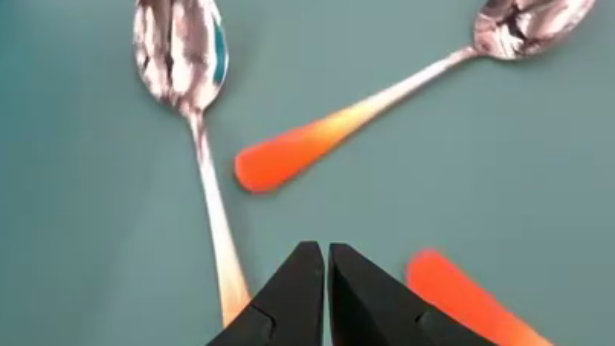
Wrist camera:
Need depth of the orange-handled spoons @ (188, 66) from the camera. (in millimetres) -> As far as I can tell, the orange-handled spoons @ (188, 66) are 171 mm from the camera.
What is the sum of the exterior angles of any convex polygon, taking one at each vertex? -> The exterior angles of any convex polygon sum to 360 degrees.
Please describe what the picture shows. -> The picture shows two shiny metal spoons with orange-tinted handles and part of another orange object on a grey-green surface, with dark gripper fingers at the bottom edge.
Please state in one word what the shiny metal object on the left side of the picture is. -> Spoon
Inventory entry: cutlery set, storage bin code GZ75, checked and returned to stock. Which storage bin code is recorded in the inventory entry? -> The recorded storage bin code is GZ75.
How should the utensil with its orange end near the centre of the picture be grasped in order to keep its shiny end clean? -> It should be grasped by its orange handle, without touching the polished metal bowl.
